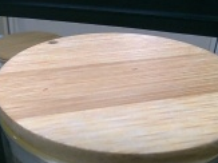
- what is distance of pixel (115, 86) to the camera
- 7.0 centimeters
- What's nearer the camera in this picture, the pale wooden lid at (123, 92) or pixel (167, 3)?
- the pale wooden lid at (123, 92)
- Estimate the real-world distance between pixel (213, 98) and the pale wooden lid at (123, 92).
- 2.0 centimeters
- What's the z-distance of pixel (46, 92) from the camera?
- 6.6 centimeters
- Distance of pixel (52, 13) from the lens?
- 34.6 centimeters
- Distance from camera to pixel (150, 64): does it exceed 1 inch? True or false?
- true
